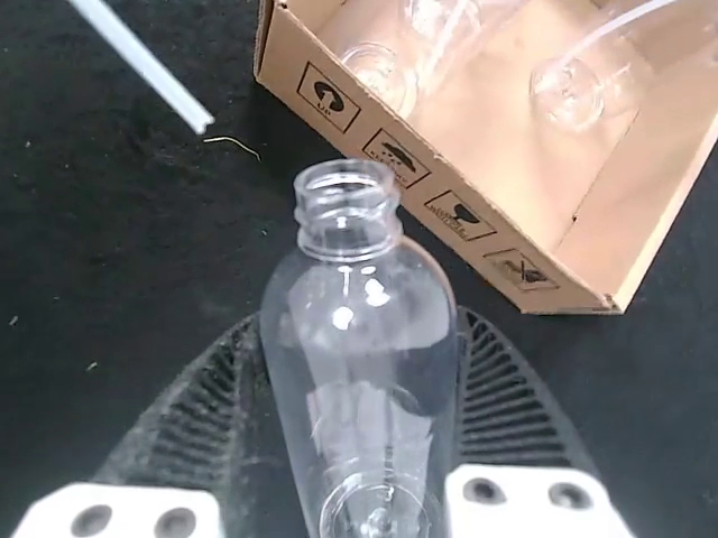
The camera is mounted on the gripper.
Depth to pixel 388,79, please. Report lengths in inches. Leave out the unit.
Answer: 8.7
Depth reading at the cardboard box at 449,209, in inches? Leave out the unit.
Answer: 7.5
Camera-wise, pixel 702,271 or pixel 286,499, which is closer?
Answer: pixel 286,499
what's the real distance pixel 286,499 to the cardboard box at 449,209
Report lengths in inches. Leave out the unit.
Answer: 4.8
